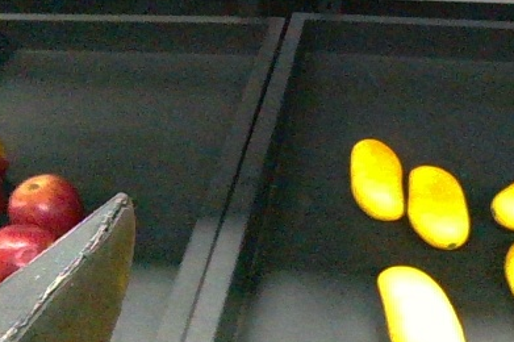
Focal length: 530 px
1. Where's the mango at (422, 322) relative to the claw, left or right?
right
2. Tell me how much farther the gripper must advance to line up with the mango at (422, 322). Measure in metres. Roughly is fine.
0.23
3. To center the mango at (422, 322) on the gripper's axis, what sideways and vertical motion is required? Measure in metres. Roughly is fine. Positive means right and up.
(0.10, -0.33)
